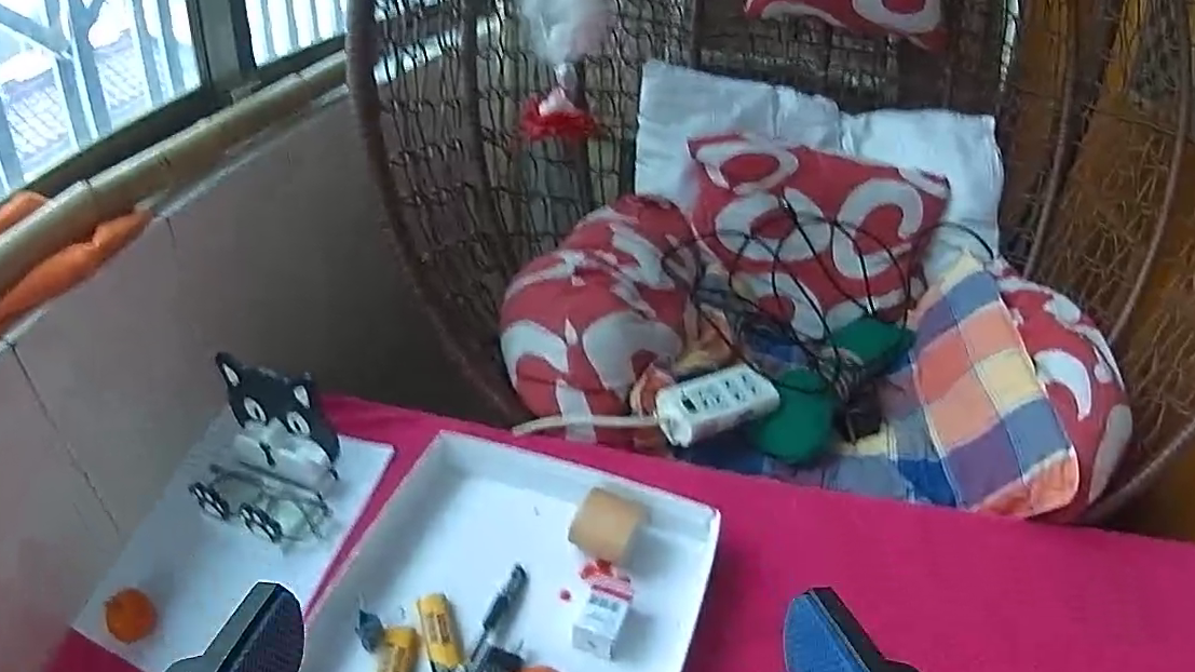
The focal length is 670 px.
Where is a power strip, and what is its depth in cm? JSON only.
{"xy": [715, 399], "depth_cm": 63.3}
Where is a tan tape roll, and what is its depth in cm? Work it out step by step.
Position in the image: (609, 523)
Edges: (589, 559), (620, 496)
Size in pixels = √((620 − 589)² + (559 − 496)²) = 70 px
Physical size ≈ 5.5 cm
Distance from the camera = focal length × physical size / size in pixels = 670 × 5.5 / 70 = 52.6 cm
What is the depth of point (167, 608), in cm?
48.6
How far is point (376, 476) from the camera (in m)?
0.597
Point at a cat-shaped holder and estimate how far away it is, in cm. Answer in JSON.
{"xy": [277, 420], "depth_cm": 56.2}
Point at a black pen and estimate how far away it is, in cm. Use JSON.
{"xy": [499, 612], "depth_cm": 48.6}
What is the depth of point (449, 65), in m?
0.656
